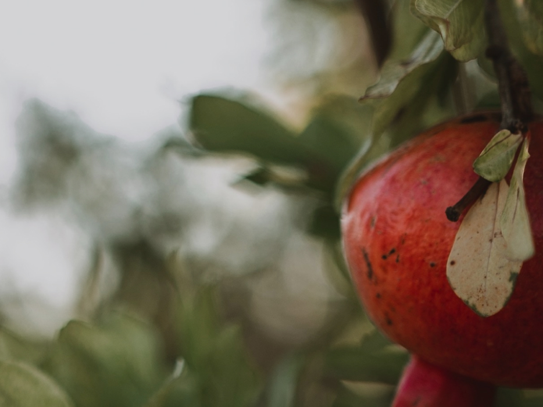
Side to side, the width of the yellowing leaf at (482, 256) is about 0.7 inches.
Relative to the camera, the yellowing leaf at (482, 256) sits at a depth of 7.5 inches.
